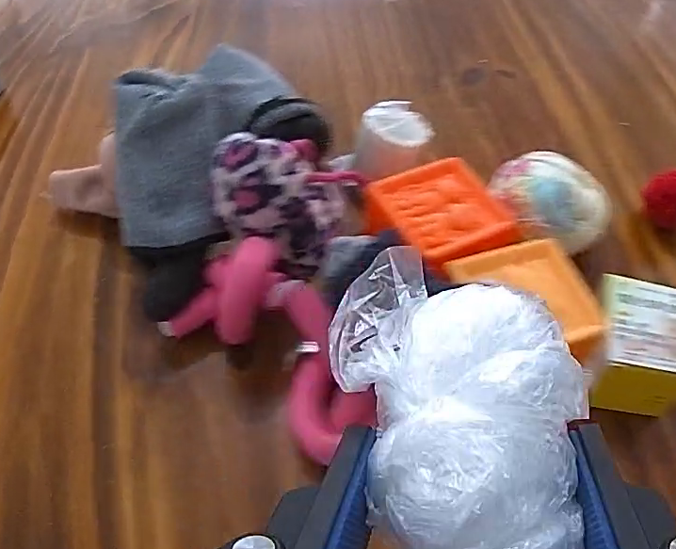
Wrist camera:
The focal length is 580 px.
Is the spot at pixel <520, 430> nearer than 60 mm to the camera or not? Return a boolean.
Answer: false
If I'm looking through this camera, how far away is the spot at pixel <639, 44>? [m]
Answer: 0.480 m
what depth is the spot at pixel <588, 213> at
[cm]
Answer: 28.9 cm
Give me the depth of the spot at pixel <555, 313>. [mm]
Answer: 232 mm
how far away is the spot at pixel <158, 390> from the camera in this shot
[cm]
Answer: 27.1 cm
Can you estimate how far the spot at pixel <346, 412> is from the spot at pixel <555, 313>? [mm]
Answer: 99 mm
